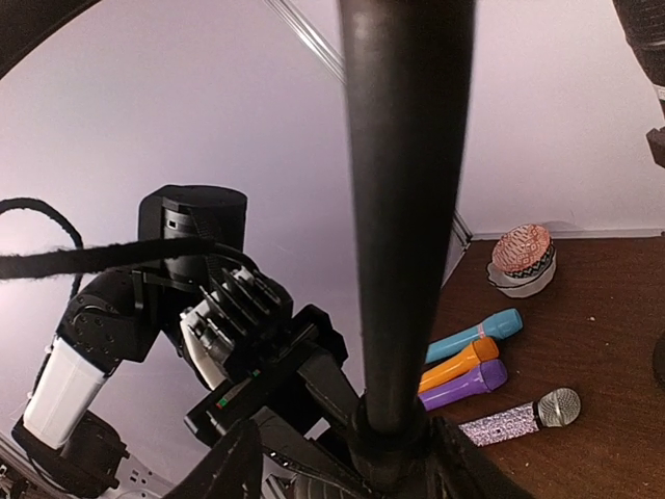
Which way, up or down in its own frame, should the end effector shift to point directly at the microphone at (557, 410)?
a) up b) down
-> b) down
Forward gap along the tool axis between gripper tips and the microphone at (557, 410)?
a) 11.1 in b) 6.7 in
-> b) 6.7 in
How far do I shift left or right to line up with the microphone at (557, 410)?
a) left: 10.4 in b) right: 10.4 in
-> b) right: 10.4 in
